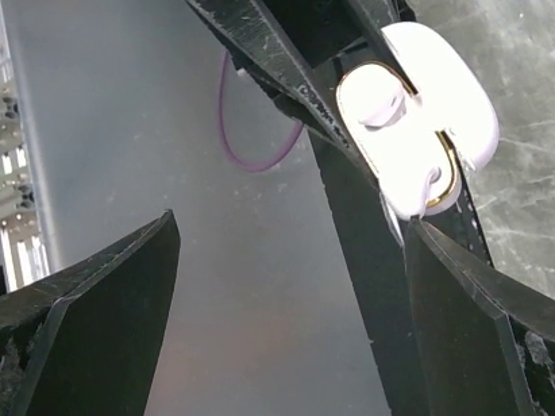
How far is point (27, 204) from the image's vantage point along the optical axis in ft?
2.215

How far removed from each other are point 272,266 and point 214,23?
344 millimetres

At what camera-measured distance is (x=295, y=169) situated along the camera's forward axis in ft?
1.610

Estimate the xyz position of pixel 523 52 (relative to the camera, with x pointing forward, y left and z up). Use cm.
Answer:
(39.3, -19.1, 12.1)

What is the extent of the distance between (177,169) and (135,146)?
6.6 cm

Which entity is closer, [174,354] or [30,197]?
[174,354]

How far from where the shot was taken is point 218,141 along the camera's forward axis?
53.4 centimetres

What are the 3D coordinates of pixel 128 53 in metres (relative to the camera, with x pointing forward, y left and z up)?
(0.594, 0.167, 0.174)

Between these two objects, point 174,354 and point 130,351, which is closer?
point 130,351

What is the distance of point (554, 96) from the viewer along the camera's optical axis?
38.3 cm

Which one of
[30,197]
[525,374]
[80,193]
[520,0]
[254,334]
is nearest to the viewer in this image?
[525,374]

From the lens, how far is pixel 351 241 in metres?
0.463

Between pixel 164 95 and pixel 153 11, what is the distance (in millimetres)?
96

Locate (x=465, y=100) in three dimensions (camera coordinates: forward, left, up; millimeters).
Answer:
(143, -52, 30)

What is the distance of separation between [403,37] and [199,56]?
420 mm

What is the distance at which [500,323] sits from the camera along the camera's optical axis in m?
0.077

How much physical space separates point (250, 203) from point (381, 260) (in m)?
0.140

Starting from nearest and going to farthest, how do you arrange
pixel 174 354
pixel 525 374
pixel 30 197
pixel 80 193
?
pixel 525 374, pixel 174 354, pixel 80 193, pixel 30 197

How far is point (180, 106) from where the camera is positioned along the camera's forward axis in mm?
557

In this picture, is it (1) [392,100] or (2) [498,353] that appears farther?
(1) [392,100]

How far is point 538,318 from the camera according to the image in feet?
0.259

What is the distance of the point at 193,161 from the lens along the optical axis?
0.550m

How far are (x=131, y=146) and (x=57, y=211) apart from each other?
143 mm
